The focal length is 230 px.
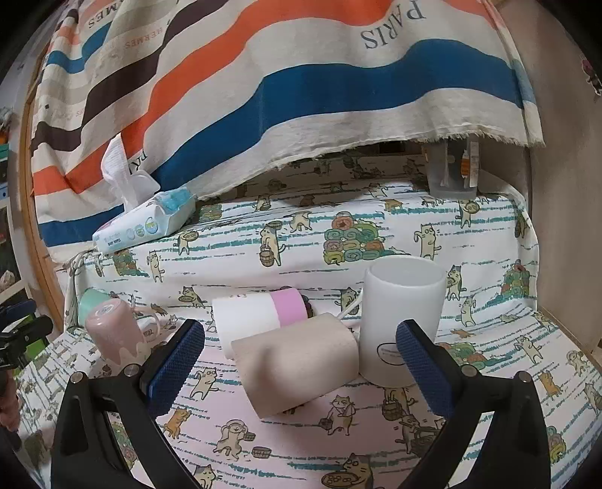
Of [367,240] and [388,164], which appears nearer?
[367,240]

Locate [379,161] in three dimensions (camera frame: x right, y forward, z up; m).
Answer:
(0.147, 0.389, 0.172)

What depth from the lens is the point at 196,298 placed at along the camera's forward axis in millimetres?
333

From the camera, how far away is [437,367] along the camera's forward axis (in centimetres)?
6.6

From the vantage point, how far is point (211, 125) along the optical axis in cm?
29.0

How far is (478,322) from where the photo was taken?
0.258 metres

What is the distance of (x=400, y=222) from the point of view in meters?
0.260

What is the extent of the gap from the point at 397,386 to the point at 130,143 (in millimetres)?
580

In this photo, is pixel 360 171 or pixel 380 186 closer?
pixel 380 186

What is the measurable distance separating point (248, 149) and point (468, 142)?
0.297m

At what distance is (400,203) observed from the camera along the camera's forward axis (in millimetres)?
263

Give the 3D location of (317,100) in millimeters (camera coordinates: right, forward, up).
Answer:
(18, 209, 166)

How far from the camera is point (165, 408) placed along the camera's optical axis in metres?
0.061

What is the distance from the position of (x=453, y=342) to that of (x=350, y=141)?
0.270 meters

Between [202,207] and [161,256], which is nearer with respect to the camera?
[161,256]

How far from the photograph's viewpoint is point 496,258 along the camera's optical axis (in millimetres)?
256

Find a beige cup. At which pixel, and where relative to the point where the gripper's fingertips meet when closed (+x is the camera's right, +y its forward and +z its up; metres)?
(297, 361), offset (-0.004, 0.040, -0.049)

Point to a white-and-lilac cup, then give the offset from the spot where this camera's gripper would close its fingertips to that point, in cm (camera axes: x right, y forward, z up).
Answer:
(256,320), offset (-5.1, 11.8, -3.7)

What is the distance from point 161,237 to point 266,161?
0.203m
